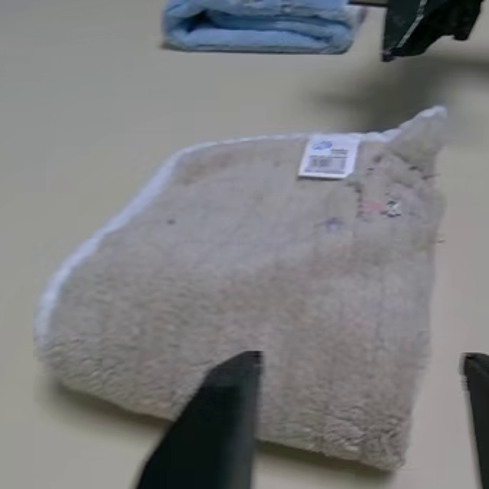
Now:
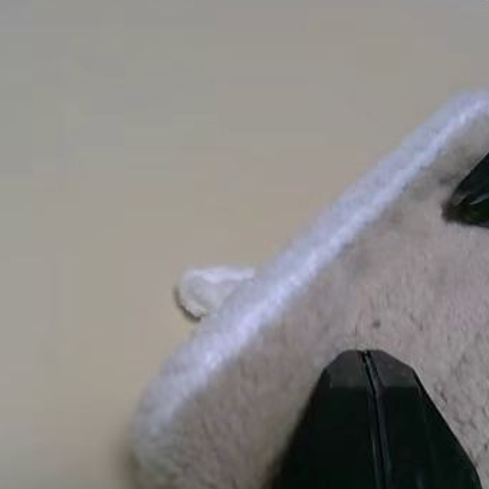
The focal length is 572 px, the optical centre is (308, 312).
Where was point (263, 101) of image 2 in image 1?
[91, 180]
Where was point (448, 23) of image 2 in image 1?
[215, 82]
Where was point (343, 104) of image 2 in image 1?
[147, 165]
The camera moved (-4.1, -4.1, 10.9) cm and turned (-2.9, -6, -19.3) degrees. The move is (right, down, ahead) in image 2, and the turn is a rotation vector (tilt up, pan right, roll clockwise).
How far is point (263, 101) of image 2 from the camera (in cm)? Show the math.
Match in image 1: (91, 180)
Lens distortion: small
With the camera's turn undone = (91, 180) rotated by (2.9, 6, 19.3) degrees = (212, 100)
Shift in x = 212 − 263 = -51 px
Pixels from centre = 212 − 308 = -96 px
Depth = (focal length × move right − pixels from centre × move ahead) ÷ shift = (572 × (-4.1) − (-96) × 10.9) ÷ (-51) = (-2345.2 − (-1046.4)) ÷ (-51) = -1298.8 ÷ (-51) = 25.5 cm
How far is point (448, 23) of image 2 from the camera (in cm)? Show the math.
Match in image 1: (215, 82)
Lens distortion: small
With the camera's turn undone = (215, 82) rotated by (2.9, 6, 19.3) degrees = (360, 41)
Shift in x = 360 − 448 = -88 px
Pixels from centre = 360 − 308 = 52 px
Depth = (focal length × move right − pixels from centre × move ahead) ÷ shift = (572 × (-4.1) − 52 × 10.9) ÷ (-88) = (-2345.2 − 566.8) ÷ (-88) = -2912 ÷ (-88) = 33.1 cm
